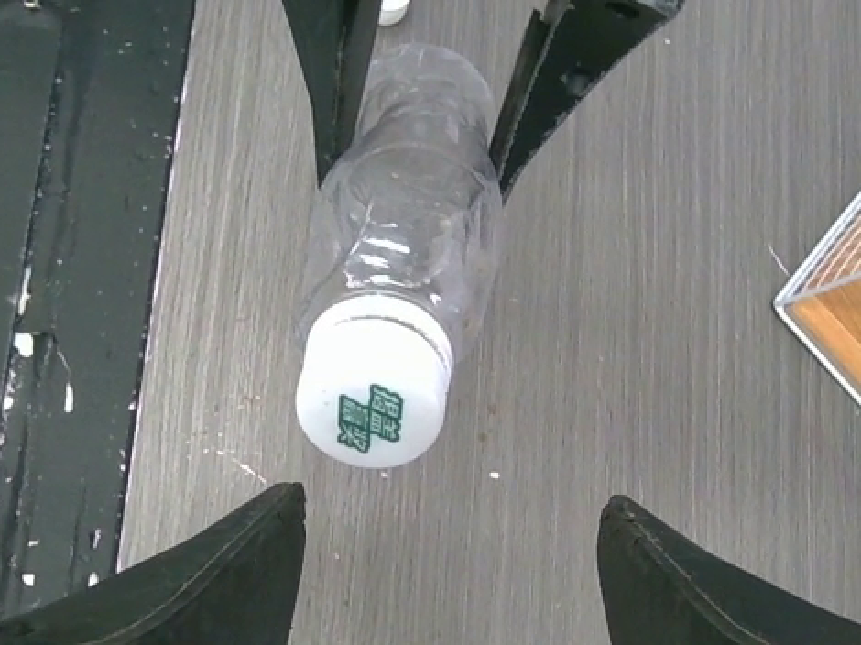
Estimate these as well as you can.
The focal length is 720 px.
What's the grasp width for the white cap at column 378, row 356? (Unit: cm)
2.9 cm.
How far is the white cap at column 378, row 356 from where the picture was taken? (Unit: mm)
139 mm.
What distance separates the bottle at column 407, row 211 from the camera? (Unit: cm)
18.5 cm.
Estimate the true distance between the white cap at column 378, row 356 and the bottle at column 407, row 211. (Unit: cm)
6.2 cm.
